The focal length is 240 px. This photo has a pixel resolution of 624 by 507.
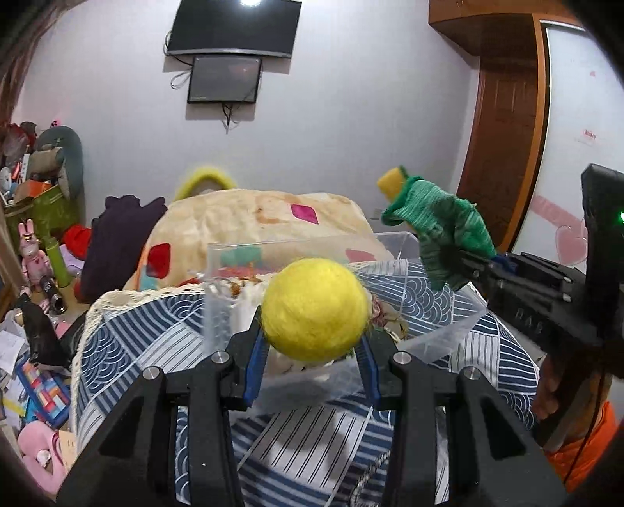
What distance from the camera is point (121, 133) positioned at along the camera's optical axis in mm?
950

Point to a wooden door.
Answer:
(502, 129)

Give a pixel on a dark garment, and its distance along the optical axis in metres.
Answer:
(117, 242), 0.482 metres

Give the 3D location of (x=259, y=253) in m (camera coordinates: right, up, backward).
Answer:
(-0.057, -0.001, -0.256)

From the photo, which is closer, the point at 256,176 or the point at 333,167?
the point at 256,176

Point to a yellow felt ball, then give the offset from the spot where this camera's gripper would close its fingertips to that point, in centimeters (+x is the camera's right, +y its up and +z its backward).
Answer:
(313, 308), offset (0.1, 1.3, 4.0)

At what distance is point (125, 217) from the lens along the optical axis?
543 millimetres

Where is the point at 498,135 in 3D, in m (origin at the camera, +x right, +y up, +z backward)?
(1.575, 0.985, -1.389)

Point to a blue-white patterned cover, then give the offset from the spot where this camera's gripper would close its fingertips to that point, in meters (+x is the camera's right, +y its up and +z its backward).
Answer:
(129, 343), offset (-0.201, -0.066, -0.061)

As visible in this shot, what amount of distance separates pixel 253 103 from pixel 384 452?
4.831 ft

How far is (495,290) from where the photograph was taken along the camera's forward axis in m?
0.101

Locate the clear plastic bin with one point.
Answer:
(440, 335)

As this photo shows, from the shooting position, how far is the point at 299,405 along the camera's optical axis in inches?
6.60

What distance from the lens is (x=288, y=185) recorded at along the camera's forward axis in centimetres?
153.5

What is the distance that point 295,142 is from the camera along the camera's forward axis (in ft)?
4.573

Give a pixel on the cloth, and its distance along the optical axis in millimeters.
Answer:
[444,230], 160 millimeters

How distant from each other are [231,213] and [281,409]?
581 millimetres

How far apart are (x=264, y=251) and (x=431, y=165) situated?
205.1cm

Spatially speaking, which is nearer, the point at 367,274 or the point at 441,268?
the point at 441,268

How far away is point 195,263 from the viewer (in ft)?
1.689

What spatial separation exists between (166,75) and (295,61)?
770 mm

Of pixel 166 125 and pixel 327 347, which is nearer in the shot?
pixel 327 347

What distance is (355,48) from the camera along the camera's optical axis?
44.68 inches
